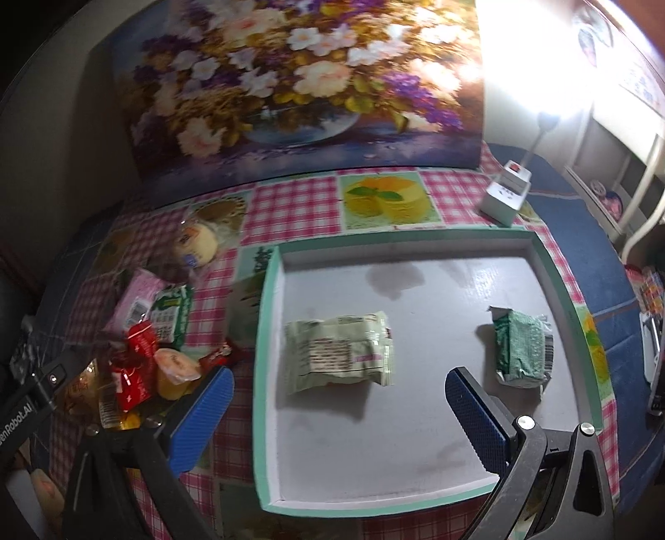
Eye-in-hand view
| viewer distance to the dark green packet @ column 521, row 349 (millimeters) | 163 |
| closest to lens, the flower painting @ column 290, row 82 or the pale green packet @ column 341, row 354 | pale green packet |
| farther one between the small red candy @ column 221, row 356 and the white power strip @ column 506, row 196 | white power strip |
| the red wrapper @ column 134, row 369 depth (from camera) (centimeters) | 16.5 |
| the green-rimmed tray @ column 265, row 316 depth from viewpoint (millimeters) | 205 |
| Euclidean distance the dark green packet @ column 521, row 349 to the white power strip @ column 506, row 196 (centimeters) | 20.4 |
